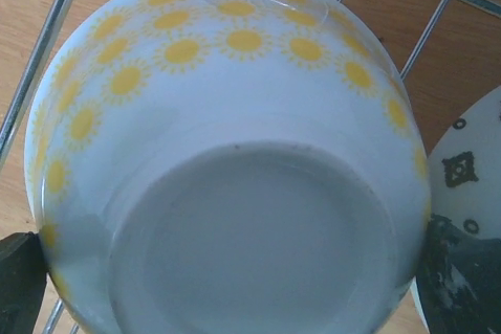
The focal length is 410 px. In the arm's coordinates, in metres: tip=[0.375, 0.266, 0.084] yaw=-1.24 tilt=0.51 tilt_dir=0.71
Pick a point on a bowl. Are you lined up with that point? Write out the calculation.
Bowl: at (231, 177)
Going straight down, the gripper lands at: (230, 257)
Gap right in the image ~ 0.005 m
Gap up in the image ~ 0.021 m
Image right, in the arm's axes = (cos(yaw), sin(yaw)) = (cos(-1.24), sin(-1.24)) = (0.325, -0.946)
Image up, in the arm's axes = (-sin(yaw), cos(yaw)) = (0.946, 0.325)
Move = gap right * image right + gap up * image up = 0.005 * (0.325, -0.946) + 0.021 * (0.946, 0.325) = (0.021, 0.002) m
New position = tip + move = (0.375, 0.266) + (0.021, 0.002) = (0.396, 0.268) m
Distance to move = sqrt(0.021**2 + 0.002**2) = 0.021 m
Lined up (within 0.02 m)? 0.021 >= 0.02, so no
